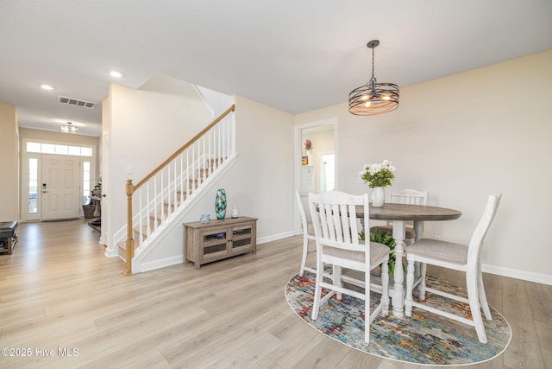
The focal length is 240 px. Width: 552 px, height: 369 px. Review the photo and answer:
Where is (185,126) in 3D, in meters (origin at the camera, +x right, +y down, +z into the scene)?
(-1.71, -1.10, 4.56)

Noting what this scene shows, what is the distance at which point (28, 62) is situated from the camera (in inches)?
118

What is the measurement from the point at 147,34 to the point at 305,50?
64.1 inches

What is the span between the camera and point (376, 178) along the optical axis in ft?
7.91

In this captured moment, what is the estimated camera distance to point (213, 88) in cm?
379

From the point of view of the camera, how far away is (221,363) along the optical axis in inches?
58.6

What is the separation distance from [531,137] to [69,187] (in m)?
10.3

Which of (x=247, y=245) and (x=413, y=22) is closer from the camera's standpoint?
(x=413, y=22)

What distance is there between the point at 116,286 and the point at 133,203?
5.16ft

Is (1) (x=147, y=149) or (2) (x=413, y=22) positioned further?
(1) (x=147, y=149)

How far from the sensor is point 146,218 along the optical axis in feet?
12.9

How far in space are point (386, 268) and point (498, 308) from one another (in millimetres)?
1109

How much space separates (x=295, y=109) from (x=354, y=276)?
336cm

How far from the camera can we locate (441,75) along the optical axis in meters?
3.25

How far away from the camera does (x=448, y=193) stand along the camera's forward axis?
3.26 metres

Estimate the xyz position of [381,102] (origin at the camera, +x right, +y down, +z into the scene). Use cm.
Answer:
(112, -87, 254)

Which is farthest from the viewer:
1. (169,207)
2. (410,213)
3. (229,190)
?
(229,190)

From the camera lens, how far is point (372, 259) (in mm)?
1857

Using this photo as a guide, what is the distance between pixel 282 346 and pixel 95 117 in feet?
20.9

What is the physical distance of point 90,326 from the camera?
1847 millimetres

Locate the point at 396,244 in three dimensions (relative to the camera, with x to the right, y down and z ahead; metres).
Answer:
(1.06, 0.53, 2.11)

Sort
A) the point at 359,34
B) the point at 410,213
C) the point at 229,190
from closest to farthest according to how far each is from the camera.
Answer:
the point at 410,213
the point at 359,34
the point at 229,190

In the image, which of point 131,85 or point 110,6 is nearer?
point 110,6
